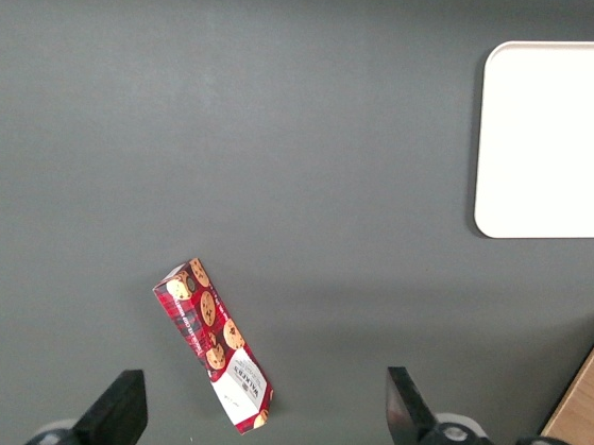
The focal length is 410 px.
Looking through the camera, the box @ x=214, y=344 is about 54.5cm away.
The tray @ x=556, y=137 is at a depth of 57.9cm.
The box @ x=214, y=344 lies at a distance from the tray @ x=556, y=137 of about 55.1cm.
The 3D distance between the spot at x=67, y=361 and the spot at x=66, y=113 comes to 36.4cm.
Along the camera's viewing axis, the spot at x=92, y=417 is 11.2cm out.
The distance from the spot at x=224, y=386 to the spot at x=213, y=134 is 33.8cm.
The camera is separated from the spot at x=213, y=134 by 56.7cm.
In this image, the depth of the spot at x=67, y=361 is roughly 60.9cm.
